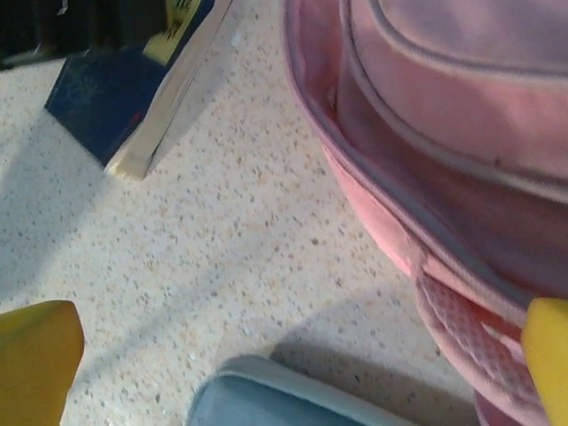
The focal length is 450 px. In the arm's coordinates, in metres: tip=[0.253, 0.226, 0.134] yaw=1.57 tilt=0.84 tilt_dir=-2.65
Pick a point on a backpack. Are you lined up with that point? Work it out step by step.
Backpack: pixel (469, 41)
Where the gripper would land if it went straight down: (429, 295)
Gap right in the picture: about 0.036 m
Gap up in the picture: about 0.078 m
Picture right, in the arm's axes = (cos(yaw), sin(yaw)) = (cos(1.57), sin(1.57)) = (0.001, 1.000)
Picture up, in the arm's axes = (-sin(yaw), cos(yaw)) = (-1.000, 0.001)
Move = gap right * picture right + gap up * picture up = 0.036 * (0.001, 1.000) + 0.078 * (-1.000, 0.001) = (-0.078, 0.036) m
Goal = tip + move = (0.253, 0.226) + (-0.078, 0.036) = (0.175, 0.262) m
Length of the move = sqrt((-0.078)^2 + 0.036^2) = 0.086 m
Lined up (within 0.02 m)? 0.086 >= 0.02, so no
